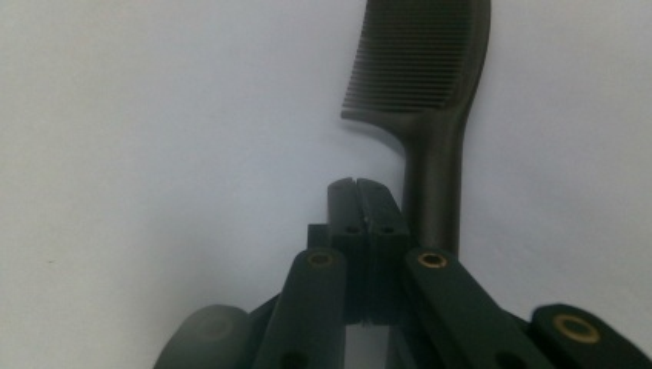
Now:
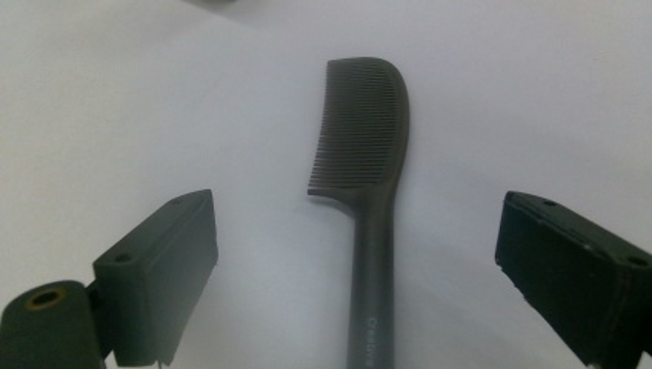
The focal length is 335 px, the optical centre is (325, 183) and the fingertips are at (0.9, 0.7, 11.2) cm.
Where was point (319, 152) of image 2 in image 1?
[358, 62]
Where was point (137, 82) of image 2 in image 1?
out of view
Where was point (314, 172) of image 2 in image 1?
[351, 89]
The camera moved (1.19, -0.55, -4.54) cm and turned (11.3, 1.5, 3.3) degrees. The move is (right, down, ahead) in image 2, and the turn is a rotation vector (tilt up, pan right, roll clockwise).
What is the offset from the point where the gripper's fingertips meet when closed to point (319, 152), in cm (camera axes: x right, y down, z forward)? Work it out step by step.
Same point in image 1: (358, 62)
Lens distortion: small
Corrected for the turn = (358, 62) rotated by (-11.3, -1.5, -3.3) degrees = (343, 131)
Shift in x = 343 - 319 = 24 px
Pixels from centre = 343 - 325 = 18 px
Depth = (focal length * move right - pixels from centre * move ahead) / shift = (335 * 1.19 - 18 * (-4.54)) / 24 = (398.65 - (-81.72)) / 24 = 480.37 / 24 = 20.0 cm
Right of the camera = (x - centre x) * depth / focal length = (319 - 325) * 20.0 / 335 = -0.4 cm
Down from the camera = (y - centre y) * depth / focal length = (152 - 183) * 20.0 / 335 = -1.9 cm
Offset = (right, down, depth) - fingertips = (-0.4, -1.9, 20.0) - (0.9, 0.7, 11.2) = (-1.3, -2.6, 8.8) cm
Between the fingers? no
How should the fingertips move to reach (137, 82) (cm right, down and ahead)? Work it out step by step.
Same point in image 1: out of view, so can't triangulate
Depth: about 23.9 cm
Right of the camera = (x - centre x) * depth / focal length = (137 - 325) * 23.9 / 335 = -13.4 cm
Down from the camera = (y - centre y) * depth / focal length = (82 - 183) * 23.9 / 335 = -7.2 cm
Offset = (right, down, depth) - fingertips = (-13.4, -7.2, 23.9) - (0.9, 0.7, 11.2) = (-14.3, -7.9, 12.7) cm
Between the fingers? no
